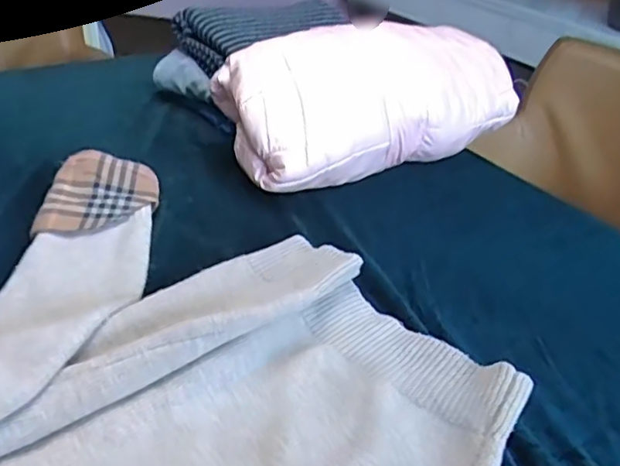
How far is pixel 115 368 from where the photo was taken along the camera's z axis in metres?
0.415

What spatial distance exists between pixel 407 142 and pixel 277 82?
0.656ft

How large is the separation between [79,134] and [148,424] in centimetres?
52.1

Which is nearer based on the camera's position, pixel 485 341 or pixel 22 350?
pixel 22 350

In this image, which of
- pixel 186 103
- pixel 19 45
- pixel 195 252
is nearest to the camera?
pixel 195 252

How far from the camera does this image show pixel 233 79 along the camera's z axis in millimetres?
702

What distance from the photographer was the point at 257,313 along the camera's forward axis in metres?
0.462

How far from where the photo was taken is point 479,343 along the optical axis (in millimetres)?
543

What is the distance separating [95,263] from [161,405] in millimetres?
204

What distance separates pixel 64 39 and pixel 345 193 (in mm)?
1480

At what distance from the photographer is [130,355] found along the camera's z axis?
42.3 cm

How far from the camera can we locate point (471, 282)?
0.597 metres

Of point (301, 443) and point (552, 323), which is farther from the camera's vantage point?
point (552, 323)

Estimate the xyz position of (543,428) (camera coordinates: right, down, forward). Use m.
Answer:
(0.181, 0.151, 0.463)

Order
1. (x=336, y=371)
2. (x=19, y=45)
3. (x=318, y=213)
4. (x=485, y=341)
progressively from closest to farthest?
(x=336, y=371), (x=485, y=341), (x=318, y=213), (x=19, y=45)

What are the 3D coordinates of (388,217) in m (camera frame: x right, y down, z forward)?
(0.092, -0.018, 0.696)

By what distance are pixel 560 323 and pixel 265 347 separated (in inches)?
11.83

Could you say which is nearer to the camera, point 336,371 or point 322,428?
point 322,428

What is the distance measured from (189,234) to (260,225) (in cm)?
8.2

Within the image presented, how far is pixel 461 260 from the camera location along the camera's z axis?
62.2 cm

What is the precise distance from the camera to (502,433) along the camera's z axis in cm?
42.4

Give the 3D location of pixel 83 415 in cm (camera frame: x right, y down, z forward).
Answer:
(-15.2, 12.2, 40.1)

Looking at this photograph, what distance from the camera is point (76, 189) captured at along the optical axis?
63.9 centimetres
